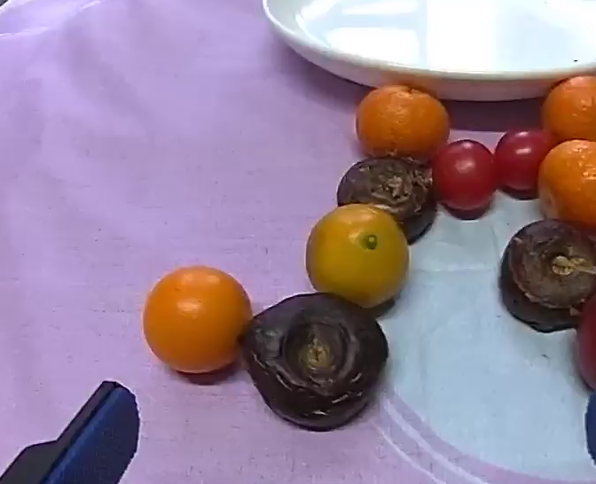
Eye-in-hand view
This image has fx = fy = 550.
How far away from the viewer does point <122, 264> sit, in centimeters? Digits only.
23.5
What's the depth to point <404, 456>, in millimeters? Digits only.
162
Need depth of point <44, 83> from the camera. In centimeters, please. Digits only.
35.8
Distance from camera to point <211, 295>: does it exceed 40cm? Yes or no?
No.
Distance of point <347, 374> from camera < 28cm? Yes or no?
Yes.
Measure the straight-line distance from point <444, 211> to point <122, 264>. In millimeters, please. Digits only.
145
